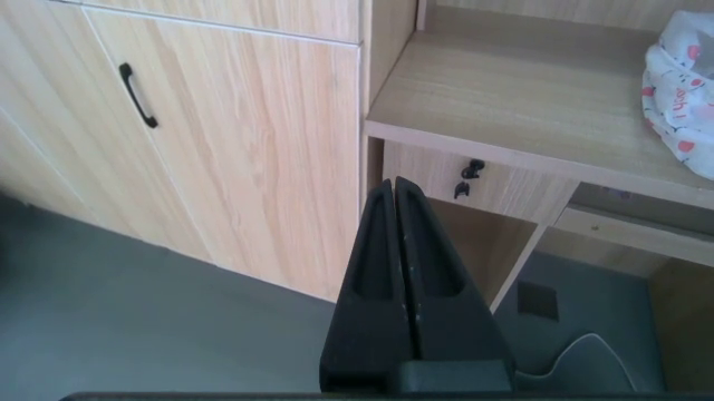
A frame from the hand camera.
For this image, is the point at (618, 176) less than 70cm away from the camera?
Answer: Yes
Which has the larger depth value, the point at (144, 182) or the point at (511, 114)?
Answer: The point at (144, 182), it's more distant.
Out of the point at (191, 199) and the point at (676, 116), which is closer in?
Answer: The point at (676, 116), I think.
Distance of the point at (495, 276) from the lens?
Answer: It's 80.9cm away.
